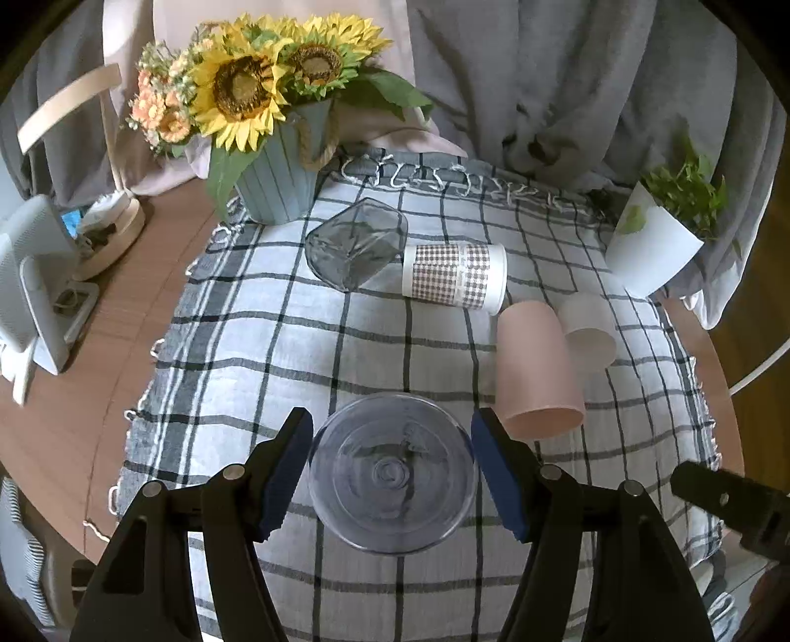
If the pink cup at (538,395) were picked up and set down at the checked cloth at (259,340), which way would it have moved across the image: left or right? left
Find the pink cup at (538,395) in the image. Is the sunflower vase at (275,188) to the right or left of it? left
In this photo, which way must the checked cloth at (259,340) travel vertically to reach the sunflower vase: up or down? up
